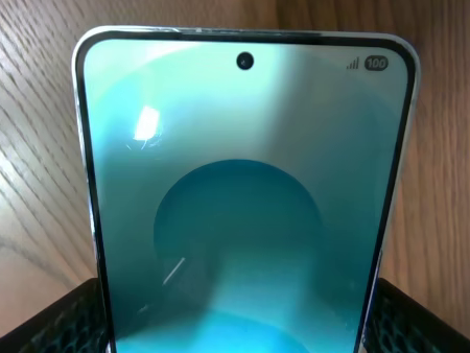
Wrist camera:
Input: How close are the fingertips to the phone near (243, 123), distance-wise? Roughly is fine.
Output: About 0.05m.
